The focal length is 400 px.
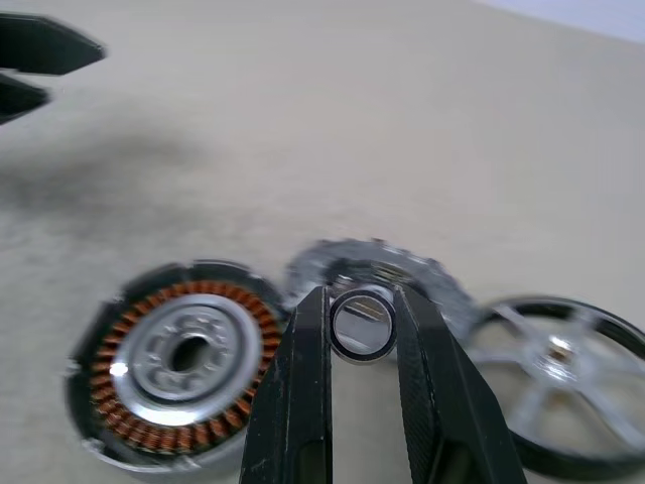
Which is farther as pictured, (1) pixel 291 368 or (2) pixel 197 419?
(2) pixel 197 419

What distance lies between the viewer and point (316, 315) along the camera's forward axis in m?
0.086

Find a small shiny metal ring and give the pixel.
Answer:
(362, 325)

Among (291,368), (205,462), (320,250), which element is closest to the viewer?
(291,368)

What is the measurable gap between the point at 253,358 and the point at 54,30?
0.204 meters

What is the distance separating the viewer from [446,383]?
0.068 m

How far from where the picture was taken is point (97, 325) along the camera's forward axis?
167 millimetres

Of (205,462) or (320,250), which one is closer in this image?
(205,462)

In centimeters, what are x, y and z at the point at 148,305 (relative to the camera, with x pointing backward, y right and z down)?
(-16.7, -7.1, 2.7)

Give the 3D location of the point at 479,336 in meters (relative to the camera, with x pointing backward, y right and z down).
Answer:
(-0.163, 0.067, 0.039)

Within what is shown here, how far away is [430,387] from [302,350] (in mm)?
24

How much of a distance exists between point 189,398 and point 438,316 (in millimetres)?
100

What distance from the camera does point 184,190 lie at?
250mm

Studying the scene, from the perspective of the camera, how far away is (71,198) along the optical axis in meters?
0.242

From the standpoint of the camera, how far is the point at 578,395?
0.150 meters

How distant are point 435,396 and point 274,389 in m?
0.027

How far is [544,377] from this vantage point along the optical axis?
15.2 centimetres

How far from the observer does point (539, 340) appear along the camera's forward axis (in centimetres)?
16.3
